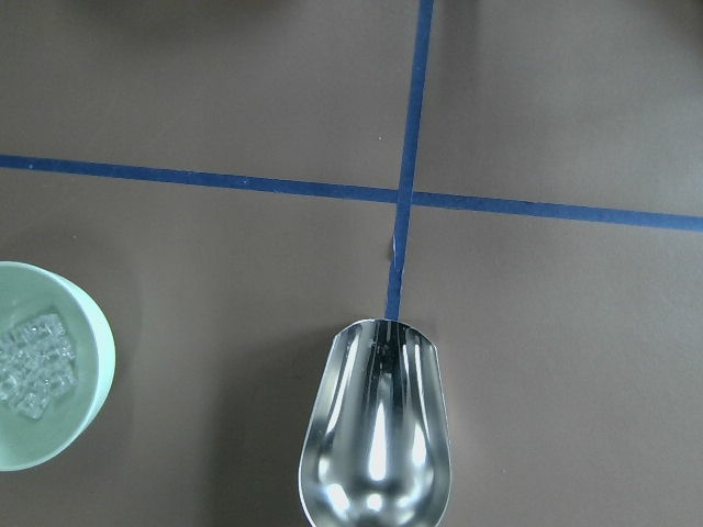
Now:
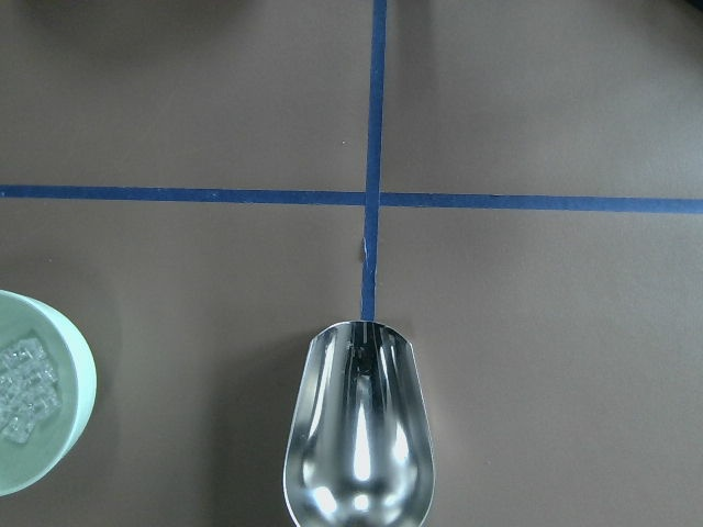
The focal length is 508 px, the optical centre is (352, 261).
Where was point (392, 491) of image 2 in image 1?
[406, 492]
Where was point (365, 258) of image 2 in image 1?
[393, 257]
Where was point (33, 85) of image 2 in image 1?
[68, 58]
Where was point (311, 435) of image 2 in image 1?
[328, 431]
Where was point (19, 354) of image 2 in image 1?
[38, 329]
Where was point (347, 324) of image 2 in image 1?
[371, 322]
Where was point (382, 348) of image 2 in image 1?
[406, 348]
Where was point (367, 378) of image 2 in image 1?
[389, 377]
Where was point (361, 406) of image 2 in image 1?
[381, 405]
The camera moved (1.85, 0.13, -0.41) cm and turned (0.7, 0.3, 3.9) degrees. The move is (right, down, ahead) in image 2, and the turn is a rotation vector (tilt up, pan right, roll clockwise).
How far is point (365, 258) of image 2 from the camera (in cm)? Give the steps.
Match in image 1: (393, 257)
Lens distortion: small
Corrected for the turn = (393, 257) rotated by (-0.7, -0.3, -3.9) degrees = (390, 261)
Parallax in x = 390 − 365 = 25 px
Pixels from centre = 390 − 352 = 38 px
Depth = (focal length × move right − pixels from centre × move ahead) / parallax = (508 × 1.85 − 38 × (-0.41)) / 25 = (939.8 − (-15.58)) / 25 = 955.38 / 25 = 38.2 cm
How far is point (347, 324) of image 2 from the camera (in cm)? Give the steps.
Match in image 1: (371, 322)
Lens distortion: small
Corrected for the turn = (371, 322) rotated by (-0.7, -0.3, -3.9) degrees = (373, 327)
Parallax in x = 373 − 347 = 26 px
Pixels from centre = 373 − 352 = 21 px
Depth = (focal length × move right − pixels from centre × move ahead) / parallax = (508 × 1.85 − 21 × (-0.41)) / 26 = (939.8 − (-8.61)) / 26 = 948.41 / 26 = 36.5 cm
